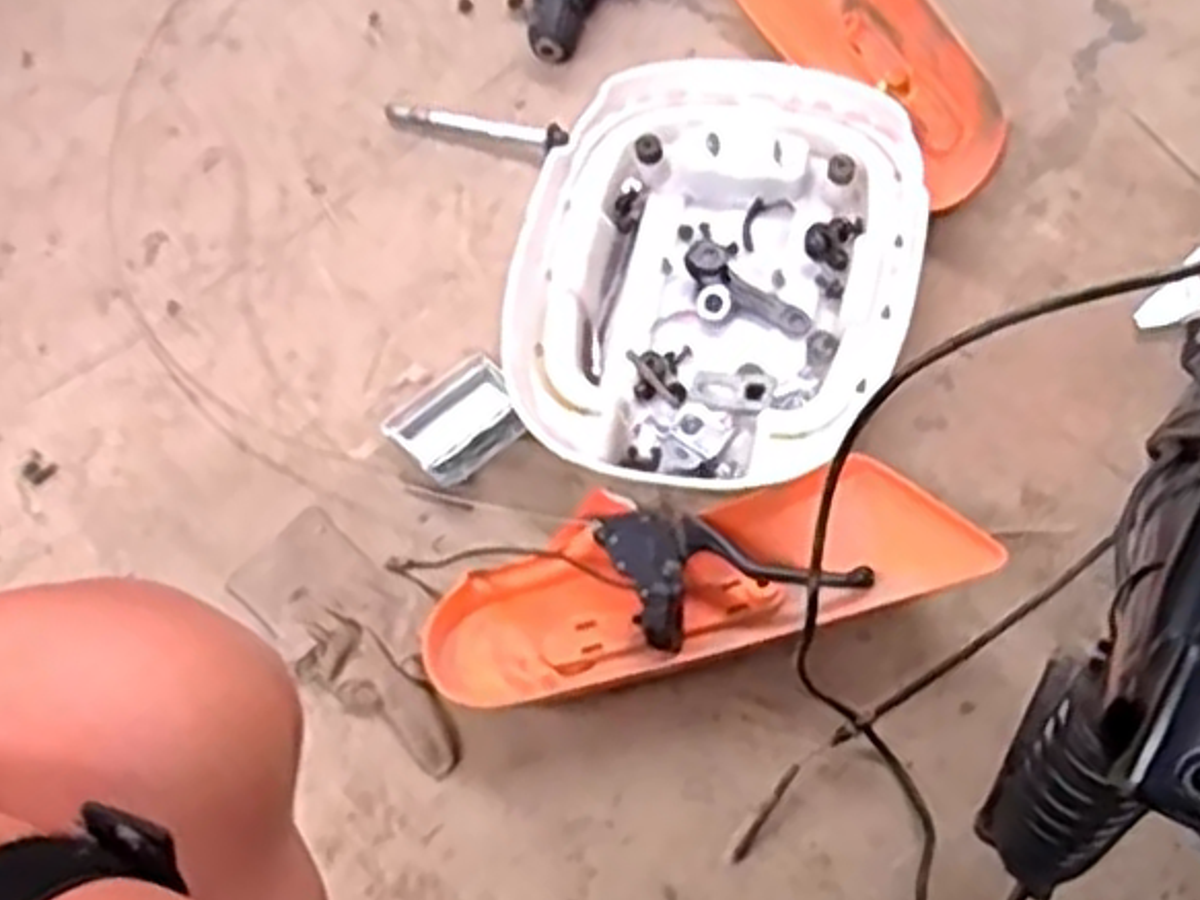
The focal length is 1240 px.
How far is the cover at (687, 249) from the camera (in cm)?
90.6
